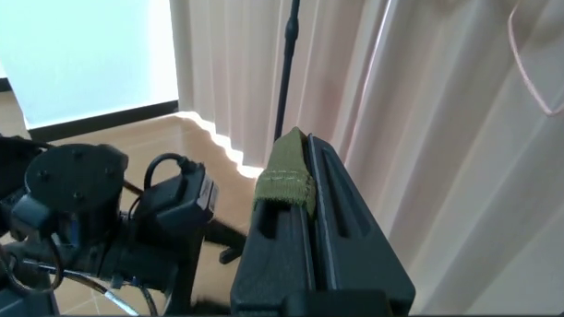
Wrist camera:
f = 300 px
Would the surface at [463, 9] be more than 300 millimeters from the camera in this shot? Yes or no?
yes
How far does the camera sit from the surface at [523, 96] in millimeters? Number only.
542
what is distance of the surface at [222, 182] to the camera
Answer in millimeters. Number only.
1445
how much further is the surface at [28, 74] than the surface at [560, 10] from the cam
Answer in millimeters. Number only.
952
Depth reading at the surface at [242, 128] in millimeters? Number only.
1313
Tell me how far into the scene the surface at [541, 145] sits, measured from the camera. Answer in millimeters. Number only.
555
